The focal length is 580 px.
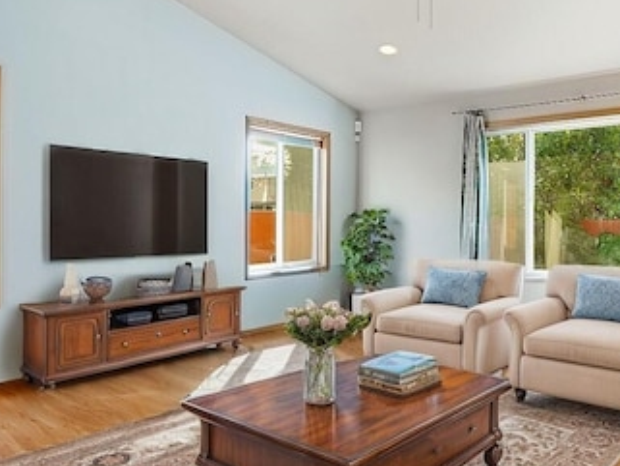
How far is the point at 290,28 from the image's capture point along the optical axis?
507 cm

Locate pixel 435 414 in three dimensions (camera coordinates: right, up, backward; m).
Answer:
(0.51, -0.74, -2.38)

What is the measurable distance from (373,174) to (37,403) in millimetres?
4306

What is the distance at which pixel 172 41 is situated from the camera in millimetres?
4973

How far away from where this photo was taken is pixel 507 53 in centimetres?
489

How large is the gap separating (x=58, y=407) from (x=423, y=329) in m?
2.51

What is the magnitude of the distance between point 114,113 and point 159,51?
27.2 inches

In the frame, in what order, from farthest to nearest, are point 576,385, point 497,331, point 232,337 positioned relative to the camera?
point 232,337 → point 497,331 → point 576,385

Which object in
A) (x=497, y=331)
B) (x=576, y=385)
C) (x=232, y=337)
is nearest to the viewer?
(x=576, y=385)

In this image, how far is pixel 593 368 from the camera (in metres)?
3.48

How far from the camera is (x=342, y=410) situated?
7.95 ft

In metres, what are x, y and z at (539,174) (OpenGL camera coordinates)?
(2.25, 0.57, -5.69)

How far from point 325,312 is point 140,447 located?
1.40 metres

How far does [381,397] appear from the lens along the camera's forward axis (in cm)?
259

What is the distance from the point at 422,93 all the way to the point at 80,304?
3917mm

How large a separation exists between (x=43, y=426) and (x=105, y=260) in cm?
154

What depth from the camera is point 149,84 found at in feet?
15.9

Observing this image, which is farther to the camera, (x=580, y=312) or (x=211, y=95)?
(x=211, y=95)

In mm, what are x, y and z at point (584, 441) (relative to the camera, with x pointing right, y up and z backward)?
(1495, -1136, -3198)

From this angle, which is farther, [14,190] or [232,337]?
[232,337]

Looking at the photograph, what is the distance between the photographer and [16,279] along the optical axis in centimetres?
416

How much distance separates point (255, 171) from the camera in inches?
234

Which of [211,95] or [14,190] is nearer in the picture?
[14,190]
